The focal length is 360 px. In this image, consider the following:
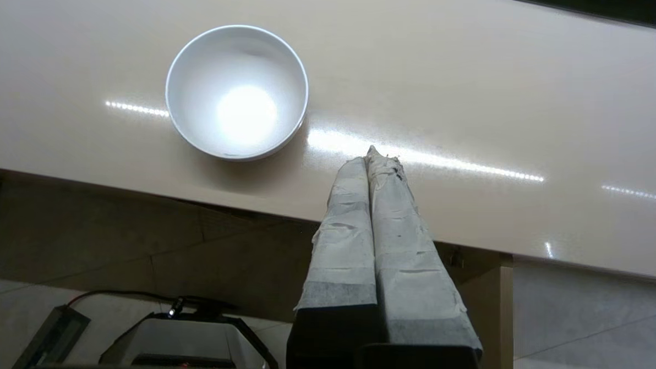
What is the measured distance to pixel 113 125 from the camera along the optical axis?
33.7cm

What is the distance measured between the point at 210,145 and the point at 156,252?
107.6 centimetres

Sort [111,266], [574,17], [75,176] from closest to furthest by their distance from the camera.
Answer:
[75,176] → [574,17] → [111,266]

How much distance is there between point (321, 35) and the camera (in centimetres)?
36.4

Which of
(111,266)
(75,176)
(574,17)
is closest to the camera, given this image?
(75,176)

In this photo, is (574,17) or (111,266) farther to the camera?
(111,266)

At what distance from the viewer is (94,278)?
3.965 feet

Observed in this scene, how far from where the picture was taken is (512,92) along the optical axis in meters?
0.370

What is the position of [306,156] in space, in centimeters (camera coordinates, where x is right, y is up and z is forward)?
(-2.0, 2.7, 34.6)

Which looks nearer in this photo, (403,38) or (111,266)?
(403,38)

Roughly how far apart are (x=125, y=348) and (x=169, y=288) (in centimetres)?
26.9

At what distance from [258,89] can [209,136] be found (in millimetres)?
68

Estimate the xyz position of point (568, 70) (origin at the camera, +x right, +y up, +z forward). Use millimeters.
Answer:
(264, 126, 379)

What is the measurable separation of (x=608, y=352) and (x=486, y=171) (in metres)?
1.434

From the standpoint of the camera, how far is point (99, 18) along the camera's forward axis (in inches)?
13.75

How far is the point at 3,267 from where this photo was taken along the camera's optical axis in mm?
1198

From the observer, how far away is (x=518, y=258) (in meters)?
0.356

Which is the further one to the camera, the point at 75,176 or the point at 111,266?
the point at 111,266

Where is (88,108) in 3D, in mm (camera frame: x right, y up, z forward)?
(-223, 71, 337)

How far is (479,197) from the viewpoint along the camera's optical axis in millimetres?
352

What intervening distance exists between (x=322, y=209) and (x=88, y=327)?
1.244 metres

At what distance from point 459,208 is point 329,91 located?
174 mm

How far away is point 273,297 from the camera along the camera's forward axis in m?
1.233
